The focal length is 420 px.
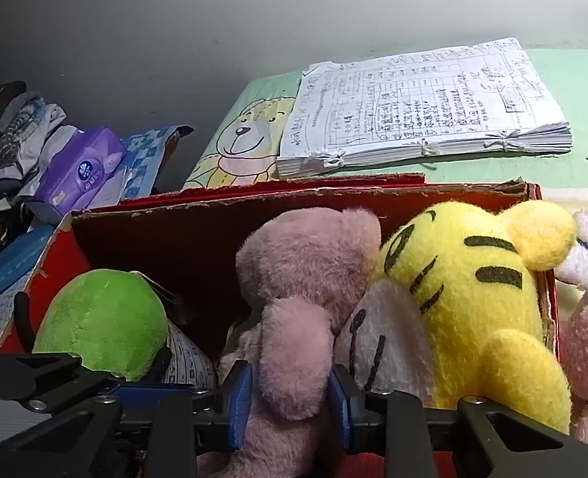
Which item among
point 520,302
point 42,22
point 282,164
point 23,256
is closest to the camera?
point 520,302

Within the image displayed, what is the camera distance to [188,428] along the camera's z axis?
0.075 meters

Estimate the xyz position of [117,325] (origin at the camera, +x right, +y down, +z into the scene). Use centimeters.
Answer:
(-9.9, 4.7, 21.9)

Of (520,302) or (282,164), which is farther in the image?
(282,164)

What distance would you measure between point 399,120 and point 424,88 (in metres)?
0.077

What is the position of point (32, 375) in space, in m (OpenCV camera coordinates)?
(-0.109, 0.055, 0.145)

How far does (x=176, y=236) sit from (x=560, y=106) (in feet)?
1.309

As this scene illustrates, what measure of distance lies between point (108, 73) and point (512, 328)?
747 mm

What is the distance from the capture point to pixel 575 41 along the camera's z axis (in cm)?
42.0

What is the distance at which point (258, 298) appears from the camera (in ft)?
0.606

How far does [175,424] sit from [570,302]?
26.7 centimetres

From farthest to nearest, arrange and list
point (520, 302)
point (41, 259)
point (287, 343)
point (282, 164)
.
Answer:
point (282, 164)
point (41, 259)
point (287, 343)
point (520, 302)

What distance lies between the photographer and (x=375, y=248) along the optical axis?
0.182 m

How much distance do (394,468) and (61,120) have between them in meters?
0.785

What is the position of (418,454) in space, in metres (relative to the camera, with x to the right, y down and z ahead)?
(0.022, 0.038, 0.066)

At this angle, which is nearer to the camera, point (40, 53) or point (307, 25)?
point (307, 25)

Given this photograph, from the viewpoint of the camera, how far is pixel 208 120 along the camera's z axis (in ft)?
2.295

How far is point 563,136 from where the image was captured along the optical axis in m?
0.325

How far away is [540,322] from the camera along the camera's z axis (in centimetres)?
12.1

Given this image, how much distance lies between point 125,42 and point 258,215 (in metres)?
0.556

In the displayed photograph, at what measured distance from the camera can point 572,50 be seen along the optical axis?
428mm

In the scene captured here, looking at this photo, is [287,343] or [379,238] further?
[379,238]

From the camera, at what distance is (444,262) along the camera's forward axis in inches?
4.90
